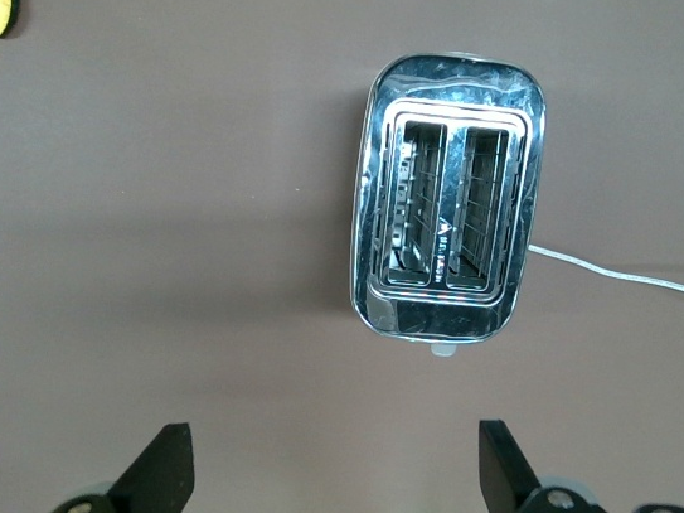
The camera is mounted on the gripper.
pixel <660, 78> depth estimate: 55.1 cm
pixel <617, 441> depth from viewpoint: 64.8 cm
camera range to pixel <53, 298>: 62.9 cm
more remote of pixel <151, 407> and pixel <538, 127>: pixel <151, 407>
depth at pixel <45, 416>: 66.4 cm
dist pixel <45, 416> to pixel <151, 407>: 14.1 cm
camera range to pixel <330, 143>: 57.9 cm
